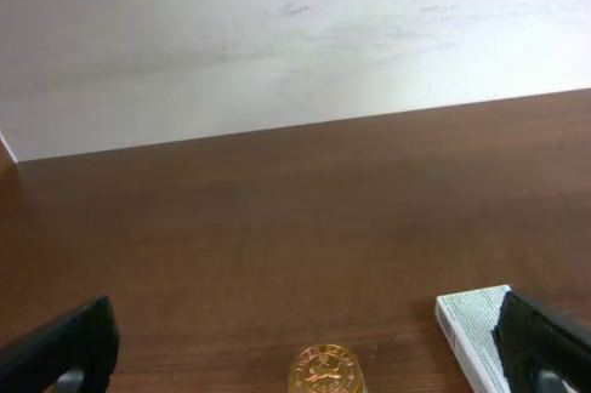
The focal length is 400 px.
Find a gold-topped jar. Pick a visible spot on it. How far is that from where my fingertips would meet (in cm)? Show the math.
Where the fingertips would meet: at (307, 315), depth ≈ 9.5 cm
Gold-topped jar: at (324, 368), depth ≈ 20.7 cm
Forward = object depth − fingertip depth = 20.7 − 9.5 = 11.2 cm
Right of the fingertips ≈ 0.8 cm
Down from the fingertips ≈ 6.8 cm
Distance = √(forward² + right² + down²) = √(11.2² + 0.8² + 6.8²) = 13.1 cm
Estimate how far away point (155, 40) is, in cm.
56.3
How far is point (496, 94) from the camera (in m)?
0.591
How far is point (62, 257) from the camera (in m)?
0.416
